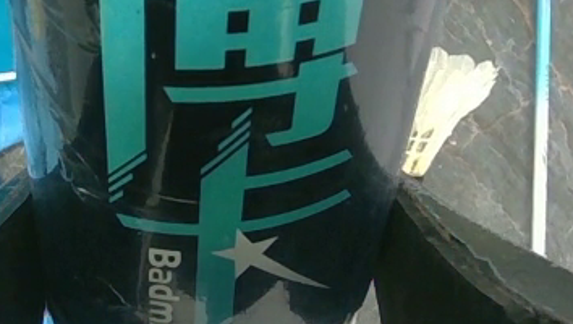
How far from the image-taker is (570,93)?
16.41 inches

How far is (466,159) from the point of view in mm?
390

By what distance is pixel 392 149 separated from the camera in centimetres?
10.8

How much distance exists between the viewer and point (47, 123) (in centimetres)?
9.6

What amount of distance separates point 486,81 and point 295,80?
0.26m

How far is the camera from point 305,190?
99 millimetres

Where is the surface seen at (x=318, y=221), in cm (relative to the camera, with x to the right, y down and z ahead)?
(0.4, 0.8, 10.4)

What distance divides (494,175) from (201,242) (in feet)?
1.06

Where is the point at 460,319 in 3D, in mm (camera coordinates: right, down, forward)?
(22, 20, 94)

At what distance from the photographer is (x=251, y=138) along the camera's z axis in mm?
90

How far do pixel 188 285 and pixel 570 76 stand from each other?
14.34 inches

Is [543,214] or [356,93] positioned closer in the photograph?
[356,93]

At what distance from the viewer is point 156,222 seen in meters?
0.10

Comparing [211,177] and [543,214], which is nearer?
[211,177]

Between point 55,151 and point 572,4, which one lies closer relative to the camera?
point 55,151

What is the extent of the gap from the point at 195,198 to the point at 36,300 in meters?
0.05

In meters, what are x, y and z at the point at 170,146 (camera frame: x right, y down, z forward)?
(-0.015, -0.002, 0.089)

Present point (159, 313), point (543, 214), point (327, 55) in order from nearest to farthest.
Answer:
point (327, 55), point (159, 313), point (543, 214)

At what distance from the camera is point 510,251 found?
10.0 centimetres

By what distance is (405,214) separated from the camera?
0.388 ft

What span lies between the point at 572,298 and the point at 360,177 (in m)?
0.03

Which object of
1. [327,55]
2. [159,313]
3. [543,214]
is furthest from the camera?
[543,214]
